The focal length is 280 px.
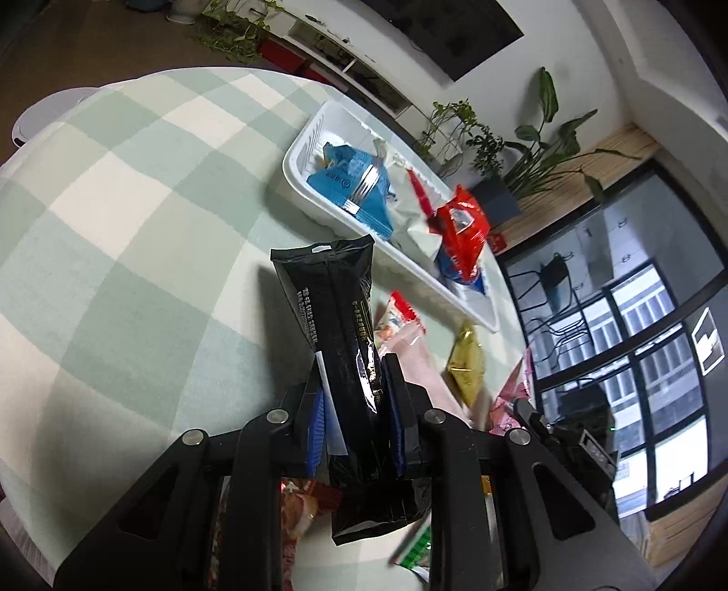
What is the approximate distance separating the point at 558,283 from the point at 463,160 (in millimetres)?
1713

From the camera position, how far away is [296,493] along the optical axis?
4.09 inches

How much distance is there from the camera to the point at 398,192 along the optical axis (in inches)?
11.03

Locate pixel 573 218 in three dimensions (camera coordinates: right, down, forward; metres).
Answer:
(2.165, -0.730, 2.108)

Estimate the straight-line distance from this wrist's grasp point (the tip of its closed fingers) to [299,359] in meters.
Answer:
0.036

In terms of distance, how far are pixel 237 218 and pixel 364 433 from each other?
13.9cm

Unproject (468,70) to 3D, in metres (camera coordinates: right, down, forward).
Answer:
(0.874, -1.717, 1.541)

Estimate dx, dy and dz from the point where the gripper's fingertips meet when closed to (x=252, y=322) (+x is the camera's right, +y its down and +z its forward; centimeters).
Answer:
(-5.4, -1.9, 0.9)

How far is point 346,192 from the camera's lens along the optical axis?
0.600 feet

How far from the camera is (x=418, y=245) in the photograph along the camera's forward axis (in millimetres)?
235

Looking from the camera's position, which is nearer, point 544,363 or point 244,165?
point 244,165

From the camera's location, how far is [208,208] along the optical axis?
14.6cm

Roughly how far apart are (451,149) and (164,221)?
2231 mm

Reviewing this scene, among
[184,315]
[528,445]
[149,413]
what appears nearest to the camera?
[528,445]

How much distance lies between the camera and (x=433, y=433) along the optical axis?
2.84 inches

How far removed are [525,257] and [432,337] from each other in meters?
2.988

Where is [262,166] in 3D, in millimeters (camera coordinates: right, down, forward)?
(-72, -97, 194)

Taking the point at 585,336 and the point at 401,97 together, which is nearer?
the point at 401,97

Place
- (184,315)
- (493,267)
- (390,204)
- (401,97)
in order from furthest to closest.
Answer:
(401,97) > (493,267) > (390,204) > (184,315)

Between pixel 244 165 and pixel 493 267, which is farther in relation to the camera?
pixel 493 267

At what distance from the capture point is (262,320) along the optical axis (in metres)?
0.144

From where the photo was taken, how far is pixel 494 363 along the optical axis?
34.5 centimetres

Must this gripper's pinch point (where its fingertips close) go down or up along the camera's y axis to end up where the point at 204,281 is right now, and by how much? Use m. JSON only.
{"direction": "up", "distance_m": 0.040}

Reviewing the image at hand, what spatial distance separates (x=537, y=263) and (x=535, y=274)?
0.120 meters

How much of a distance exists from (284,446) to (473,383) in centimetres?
22.7

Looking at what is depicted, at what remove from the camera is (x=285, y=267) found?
120 millimetres

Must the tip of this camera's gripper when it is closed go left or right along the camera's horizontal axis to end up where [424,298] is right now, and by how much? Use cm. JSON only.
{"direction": "right", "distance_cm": 6.6}
